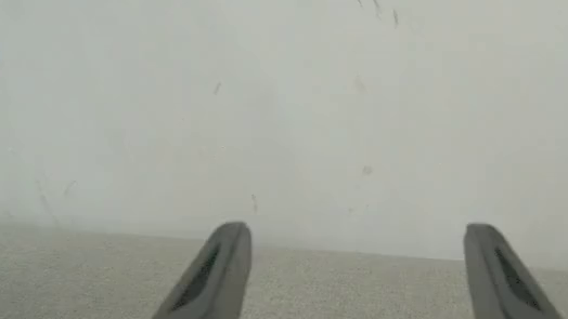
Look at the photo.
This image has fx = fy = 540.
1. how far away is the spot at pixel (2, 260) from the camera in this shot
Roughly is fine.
Approximately 48 centimeters
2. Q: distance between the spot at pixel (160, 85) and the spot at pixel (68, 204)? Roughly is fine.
Approximately 21 centimeters
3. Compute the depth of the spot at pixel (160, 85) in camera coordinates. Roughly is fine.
Approximately 58 centimeters
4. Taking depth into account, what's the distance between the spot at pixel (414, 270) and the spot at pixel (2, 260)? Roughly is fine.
Approximately 35 centimeters
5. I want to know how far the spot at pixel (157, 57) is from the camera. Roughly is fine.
Approximately 57 centimeters
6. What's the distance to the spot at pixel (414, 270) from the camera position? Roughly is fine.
Approximately 44 centimeters
